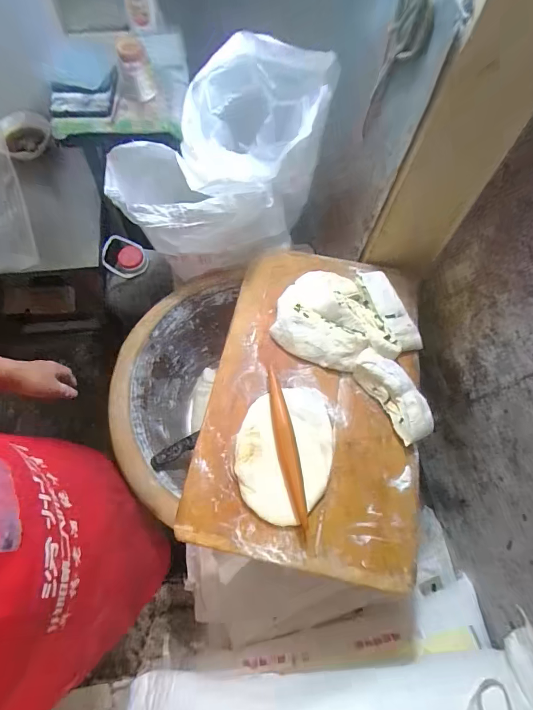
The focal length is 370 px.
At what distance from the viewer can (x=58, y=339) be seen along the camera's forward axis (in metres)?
1.452

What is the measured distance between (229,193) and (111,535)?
60.7cm

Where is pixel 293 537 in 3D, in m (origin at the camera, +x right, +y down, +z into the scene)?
(0.045, 0.302, 0.615)

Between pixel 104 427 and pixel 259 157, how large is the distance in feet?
4.340

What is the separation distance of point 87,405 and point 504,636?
5.104 feet

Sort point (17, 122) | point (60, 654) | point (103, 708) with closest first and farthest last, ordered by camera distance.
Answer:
point (60, 654) → point (17, 122) → point (103, 708)

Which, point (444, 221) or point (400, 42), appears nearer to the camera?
point (400, 42)

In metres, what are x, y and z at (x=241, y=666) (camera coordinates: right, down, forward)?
(-0.048, 0.605, 0.717)

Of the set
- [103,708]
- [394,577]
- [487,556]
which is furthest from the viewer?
[103,708]

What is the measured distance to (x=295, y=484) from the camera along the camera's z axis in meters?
0.646

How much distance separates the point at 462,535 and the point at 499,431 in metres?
0.290

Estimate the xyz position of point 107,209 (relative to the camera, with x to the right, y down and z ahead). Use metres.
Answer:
(-0.453, -0.414, 1.068)

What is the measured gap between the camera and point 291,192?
34.07 inches

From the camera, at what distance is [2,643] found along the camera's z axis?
0.837 ft

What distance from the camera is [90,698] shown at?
110.6 cm

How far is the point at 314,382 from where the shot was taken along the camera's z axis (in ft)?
2.423

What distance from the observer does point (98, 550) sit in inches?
17.90

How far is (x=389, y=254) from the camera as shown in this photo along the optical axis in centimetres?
110.2

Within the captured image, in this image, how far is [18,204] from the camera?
3.739ft

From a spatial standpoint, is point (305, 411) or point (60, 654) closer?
point (60, 654)

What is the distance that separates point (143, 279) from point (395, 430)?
2.940 feet

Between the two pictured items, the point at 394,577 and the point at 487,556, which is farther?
the point at 487,556

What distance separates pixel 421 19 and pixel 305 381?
0.610 metres
